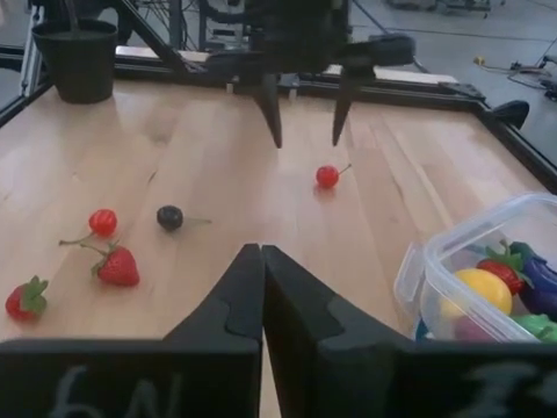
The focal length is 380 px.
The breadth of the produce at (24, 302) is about 0.028 m.
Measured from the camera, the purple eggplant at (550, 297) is 0.280 m away.
